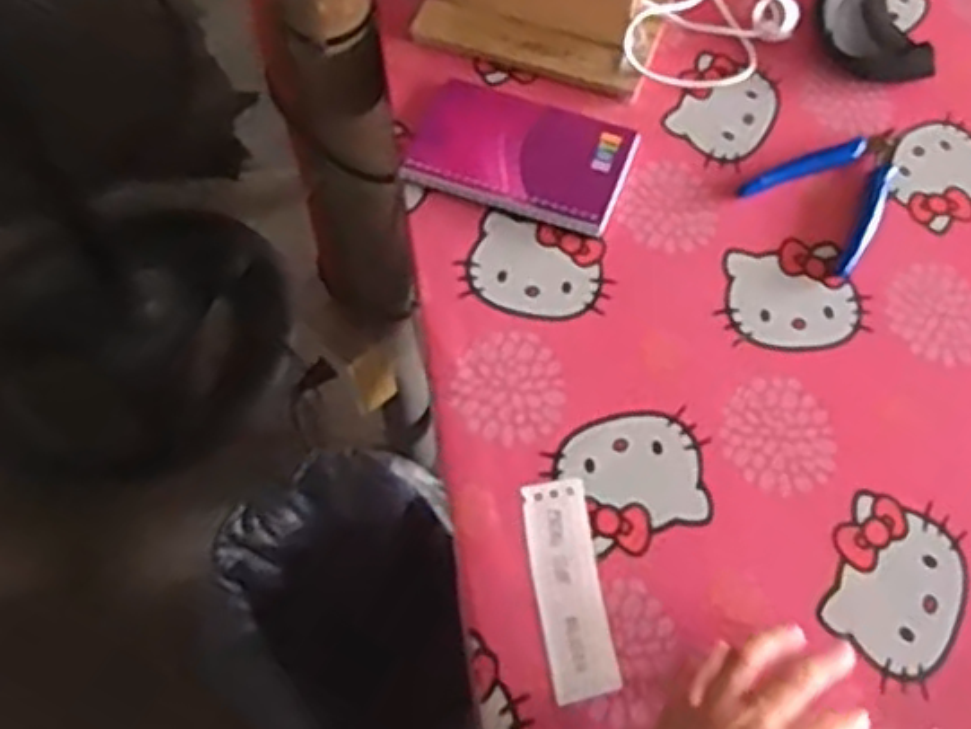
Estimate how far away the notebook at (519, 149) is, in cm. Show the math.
Opposite edges: (404, 121), (624, 187)
True size across the view ~ 14.5 cm
Size in the image = sqrt((624 - 404)**2 + (187 - 121)**2) = 230 px
Focal length ~ 1040 px
Distance = focal length * true size / size in the image = 1040 * 14.5 / 230 = 65.6 cm
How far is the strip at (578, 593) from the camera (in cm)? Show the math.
Opposite edges: (547, 481), (590, 702)
True size across the view ~ 11.3 cm
Size in the image = sqrt((590 - 547)**2 + (702 - 481)**2) = 225 px
Distance = focal length * true size / size in the image = 1040 * 11.3 / 225 = 52.2 cm
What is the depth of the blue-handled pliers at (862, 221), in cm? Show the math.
Opposite edges: (736, 192), (891, 192)
True size across the view ~ 9.9 cm
Size in the image = 891 - 736 = 155 px
Distance = focal length * true size / size in the image = 1040 * 9.9 / 155 = 66.4 cm
